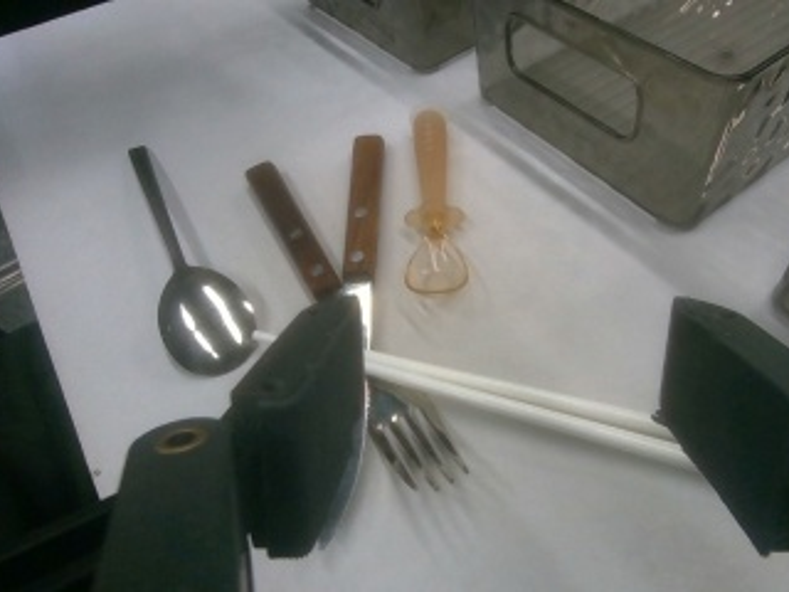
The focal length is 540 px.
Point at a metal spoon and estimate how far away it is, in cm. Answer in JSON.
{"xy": [205, 314], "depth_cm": 22.3}
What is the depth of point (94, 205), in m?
0.29
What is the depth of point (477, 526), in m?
0.17
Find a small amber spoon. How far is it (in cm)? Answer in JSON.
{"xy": [437, 272], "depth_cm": 23.8}
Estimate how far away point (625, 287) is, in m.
0.23
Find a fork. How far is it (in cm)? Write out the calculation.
Pixel: (405, 427)
Edge pixels: (383, 387), (439, 489)
Apparent size = √((439 - 383)² + (489 - 387)²) = 116 px
Physical size ≈ 4.2 cm
Depth = focal length × physical size / apparent size = 540 × 4.2 / 116 = 19.6 cm
